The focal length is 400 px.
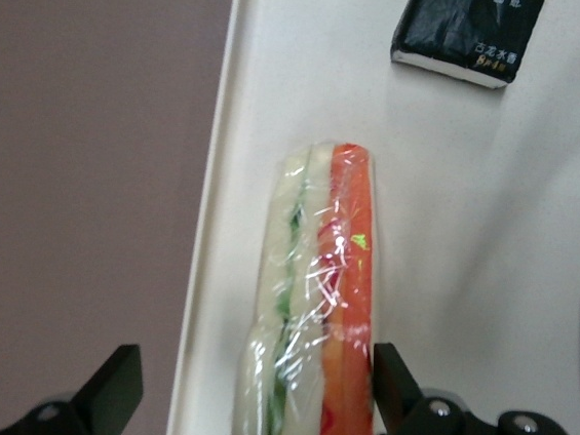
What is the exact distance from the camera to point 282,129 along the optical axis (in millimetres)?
206

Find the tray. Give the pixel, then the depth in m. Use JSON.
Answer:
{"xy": [446, 223], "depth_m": 0.204}

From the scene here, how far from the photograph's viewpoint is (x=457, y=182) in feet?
0.654

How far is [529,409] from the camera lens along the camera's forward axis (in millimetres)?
214

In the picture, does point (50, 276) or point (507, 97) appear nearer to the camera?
point (507, 97)

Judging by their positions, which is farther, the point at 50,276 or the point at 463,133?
the point at 50,276

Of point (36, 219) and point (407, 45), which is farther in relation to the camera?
point (36, 219)

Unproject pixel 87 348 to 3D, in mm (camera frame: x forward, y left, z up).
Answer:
(246, 127, -82)

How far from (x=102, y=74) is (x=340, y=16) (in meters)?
0.131

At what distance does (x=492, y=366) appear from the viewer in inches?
8.42

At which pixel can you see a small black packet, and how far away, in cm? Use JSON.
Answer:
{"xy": [476, 15], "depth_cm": 16.0}

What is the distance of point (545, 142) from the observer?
0.628ft

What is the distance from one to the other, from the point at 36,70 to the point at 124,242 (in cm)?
10.9

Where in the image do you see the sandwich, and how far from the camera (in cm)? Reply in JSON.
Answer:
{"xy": [316, 304], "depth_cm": 15.3}

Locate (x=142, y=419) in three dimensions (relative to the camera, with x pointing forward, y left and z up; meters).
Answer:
(0.250, 0.094, -0.128)

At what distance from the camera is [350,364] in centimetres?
14.4

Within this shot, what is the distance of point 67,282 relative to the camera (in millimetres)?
240

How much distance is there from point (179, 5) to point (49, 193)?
0.131m

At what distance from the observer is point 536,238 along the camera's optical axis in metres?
0.200

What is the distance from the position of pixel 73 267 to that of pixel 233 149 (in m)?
0.124
